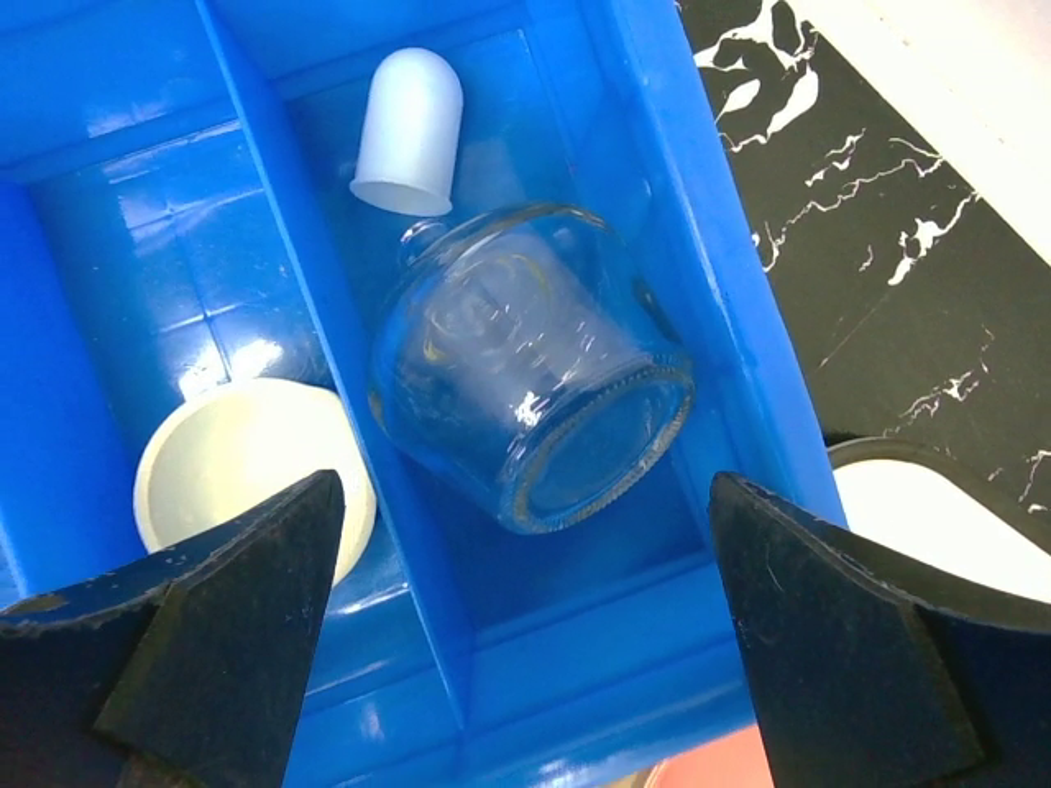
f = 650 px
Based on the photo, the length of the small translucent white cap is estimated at 5 cm.
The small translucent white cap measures 3 cm across.
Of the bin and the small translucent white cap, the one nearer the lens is the bin.
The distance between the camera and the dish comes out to 18 cm.
